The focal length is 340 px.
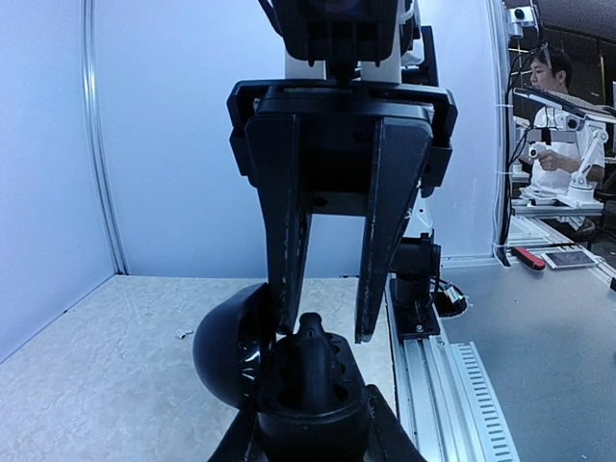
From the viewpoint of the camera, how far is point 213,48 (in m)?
0.691

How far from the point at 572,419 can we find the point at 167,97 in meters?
0.980

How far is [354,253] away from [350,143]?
0.670 m

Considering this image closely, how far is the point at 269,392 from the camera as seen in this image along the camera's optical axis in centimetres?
6.8

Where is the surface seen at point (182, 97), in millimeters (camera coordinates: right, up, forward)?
(-305, 322, 737)

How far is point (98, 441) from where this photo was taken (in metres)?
0.316

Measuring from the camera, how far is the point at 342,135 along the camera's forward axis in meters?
0.132

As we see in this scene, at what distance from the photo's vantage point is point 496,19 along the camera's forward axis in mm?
573

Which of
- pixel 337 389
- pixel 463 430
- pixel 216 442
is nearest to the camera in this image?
pixel 337 389

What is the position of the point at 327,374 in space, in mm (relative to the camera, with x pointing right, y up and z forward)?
(4, -31, 68)

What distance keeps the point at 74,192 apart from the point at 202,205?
0.353 m

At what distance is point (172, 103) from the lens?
0.744m

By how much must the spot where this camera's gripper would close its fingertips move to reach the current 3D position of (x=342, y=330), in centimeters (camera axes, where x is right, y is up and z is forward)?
(5.3, -11.3, 45.1)

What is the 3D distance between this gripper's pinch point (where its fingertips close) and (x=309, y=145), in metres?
0.097

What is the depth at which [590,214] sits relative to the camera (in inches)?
38.68

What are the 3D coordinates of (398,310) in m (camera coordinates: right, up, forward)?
(0.156, -0.137, 0.570)

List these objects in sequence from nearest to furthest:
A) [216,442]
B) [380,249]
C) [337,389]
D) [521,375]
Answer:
[337,389] < [380,249] < [216,442] < [521,375]

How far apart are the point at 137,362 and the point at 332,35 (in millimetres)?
556

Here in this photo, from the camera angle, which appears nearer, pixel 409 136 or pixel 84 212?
pixel 409 136

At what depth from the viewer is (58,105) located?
2.120 feet

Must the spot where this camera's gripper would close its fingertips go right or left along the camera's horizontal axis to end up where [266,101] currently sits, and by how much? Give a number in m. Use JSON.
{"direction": "left", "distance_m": 0.019}

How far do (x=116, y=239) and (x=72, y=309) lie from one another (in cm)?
27.8

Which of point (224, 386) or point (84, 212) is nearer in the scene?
point (224, 386)

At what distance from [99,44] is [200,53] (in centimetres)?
33.4

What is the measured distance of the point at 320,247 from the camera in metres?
0.799

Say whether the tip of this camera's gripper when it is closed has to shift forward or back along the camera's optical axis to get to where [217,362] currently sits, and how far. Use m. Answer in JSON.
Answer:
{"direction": "back", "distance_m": 0.018}

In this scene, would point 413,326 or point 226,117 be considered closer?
point 413,326
